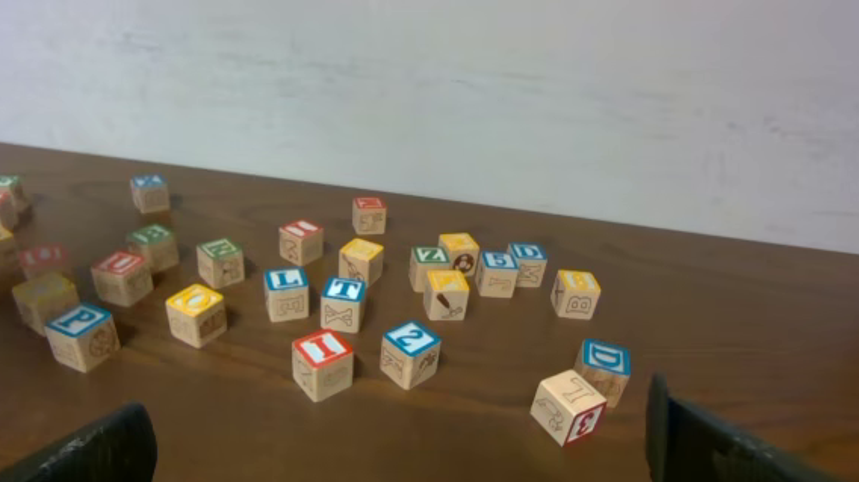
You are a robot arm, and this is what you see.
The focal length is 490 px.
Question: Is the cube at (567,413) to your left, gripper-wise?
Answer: no

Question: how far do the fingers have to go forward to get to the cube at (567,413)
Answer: 16.0 centimeters

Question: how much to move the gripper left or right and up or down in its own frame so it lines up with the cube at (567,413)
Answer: right: 10.2 centimeters, down: 12.8 centimeters

